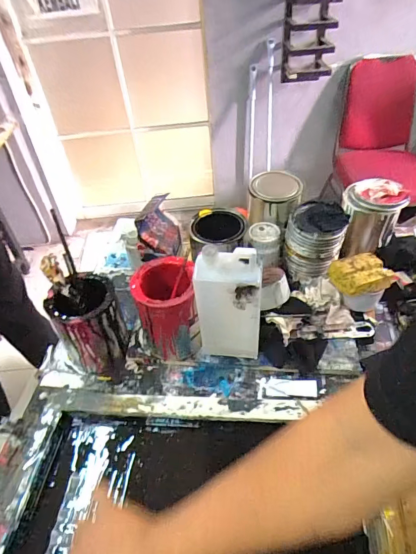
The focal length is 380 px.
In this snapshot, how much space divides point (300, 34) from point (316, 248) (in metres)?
1.320

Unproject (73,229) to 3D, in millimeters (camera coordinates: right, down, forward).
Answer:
(-871, -310, 2443)

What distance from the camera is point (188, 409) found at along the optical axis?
543mm

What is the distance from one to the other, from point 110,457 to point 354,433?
382 millimetres

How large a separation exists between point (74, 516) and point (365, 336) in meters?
0.526

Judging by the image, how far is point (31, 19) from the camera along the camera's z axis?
1666 mm

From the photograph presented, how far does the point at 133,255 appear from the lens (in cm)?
79.8

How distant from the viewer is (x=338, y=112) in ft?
6.789

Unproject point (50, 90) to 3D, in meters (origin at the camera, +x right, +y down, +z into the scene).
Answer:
(-0.940, -1.111, 2.240)

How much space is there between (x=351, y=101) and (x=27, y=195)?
182.5 cm

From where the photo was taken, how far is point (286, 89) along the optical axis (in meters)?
1.826

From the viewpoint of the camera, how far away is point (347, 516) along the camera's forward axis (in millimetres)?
300

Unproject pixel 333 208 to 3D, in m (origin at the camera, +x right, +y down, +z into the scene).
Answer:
(0.235, -0.129, 0.704)

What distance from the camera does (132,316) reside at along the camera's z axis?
76.3cm

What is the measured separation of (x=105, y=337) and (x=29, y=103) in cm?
173.7

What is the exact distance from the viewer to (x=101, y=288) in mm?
620

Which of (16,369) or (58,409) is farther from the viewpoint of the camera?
(16,369)

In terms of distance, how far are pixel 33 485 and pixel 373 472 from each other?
1.453 feet

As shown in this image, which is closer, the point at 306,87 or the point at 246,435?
the point at 246,435

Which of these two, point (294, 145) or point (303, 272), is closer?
point (303, 272)

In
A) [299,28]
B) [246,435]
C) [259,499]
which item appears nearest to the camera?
[259,499]

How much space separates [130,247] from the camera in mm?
785

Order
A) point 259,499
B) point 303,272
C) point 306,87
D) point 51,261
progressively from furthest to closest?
1. point 306,87
2. point 303,272
3. point 51,261
4. point 259,499
